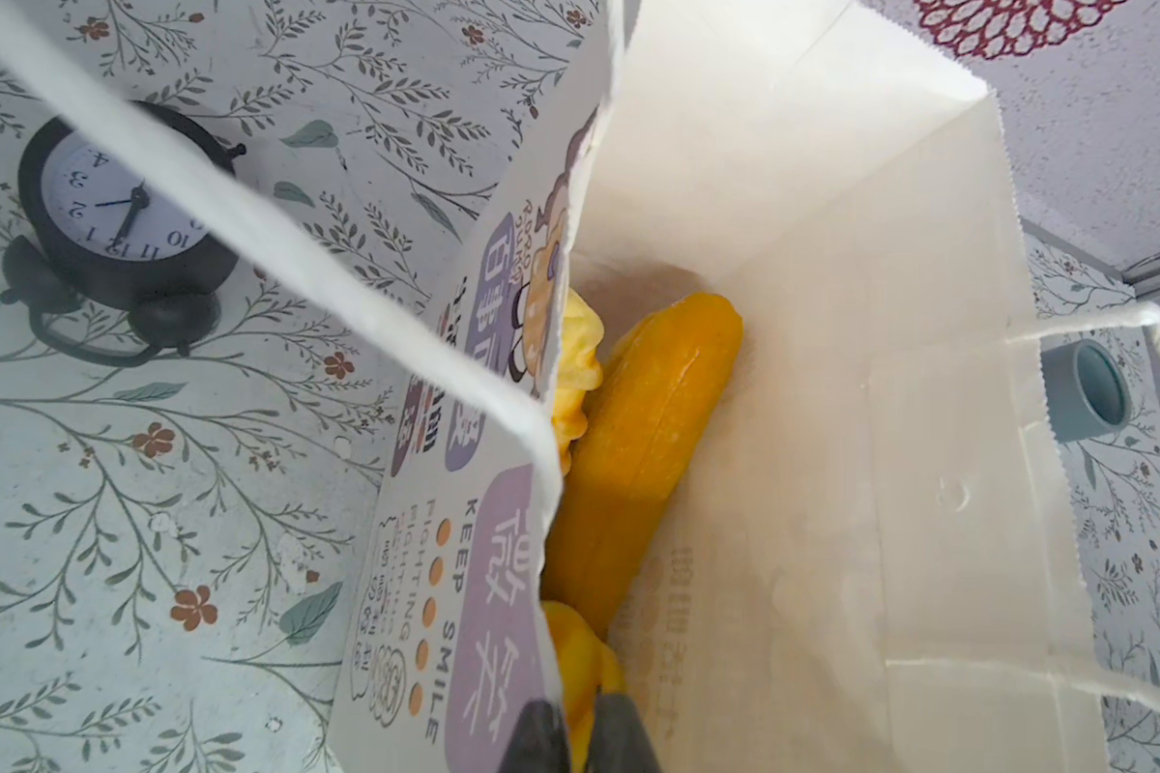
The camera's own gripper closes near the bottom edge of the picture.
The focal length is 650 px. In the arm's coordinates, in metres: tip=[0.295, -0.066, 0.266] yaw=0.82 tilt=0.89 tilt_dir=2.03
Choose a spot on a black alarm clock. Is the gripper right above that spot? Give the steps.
Black alarm clock: at (129, 220)
Spot straight below the gripper: (477, 698)
Offset right in the image ≈ -0.128 m
Offset up in the image ≈ 0.181 m
Image right, in the arm's axes = (cos(yaw), sin(yaw)) = (cos(0.82), sin(0.82)) = (0.682, 0.731)
Image up, in the arm's axes = (-sin(yaw), cos(yaw)) = (-0.731, 0.682)
Move = offset right · image right + offset up · image up = -0.128 · (0.682, 0.731) + 0.181 · (-0.731, 0.682) = (-0.220, 0.030) m
Goal = tip + move = (0.295, -0.066) + (-0.220, 0.030) = (0.075, -0.036) m
Distance to move = √((-0.220)² + 0.030²) = 0.222 m
Lined up (within 0.02 m)? 0.222 ≥ 0.02, so no
